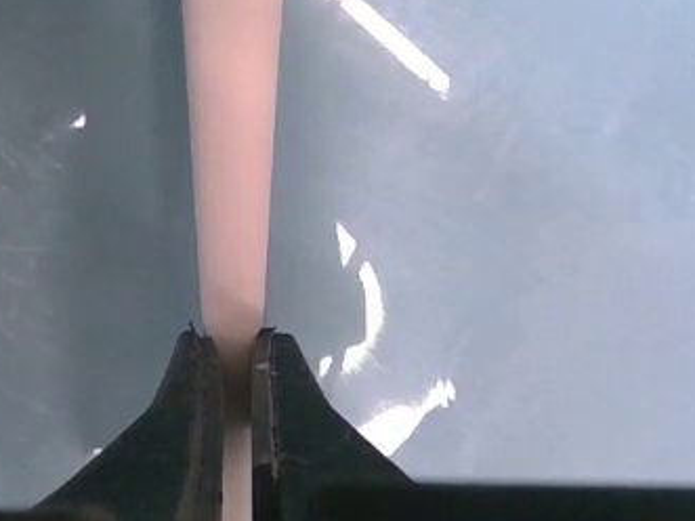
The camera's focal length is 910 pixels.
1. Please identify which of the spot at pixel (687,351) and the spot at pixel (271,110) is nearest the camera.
the spot at pixel (271,110)
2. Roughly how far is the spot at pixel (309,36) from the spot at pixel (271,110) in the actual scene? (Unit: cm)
2.0 centimetres
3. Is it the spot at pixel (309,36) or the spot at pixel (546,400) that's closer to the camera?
the spot at pixel (309,36)
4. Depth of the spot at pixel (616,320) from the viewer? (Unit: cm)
17.3 centimetres
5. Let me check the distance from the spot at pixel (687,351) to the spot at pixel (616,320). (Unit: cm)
1.7 centimetres
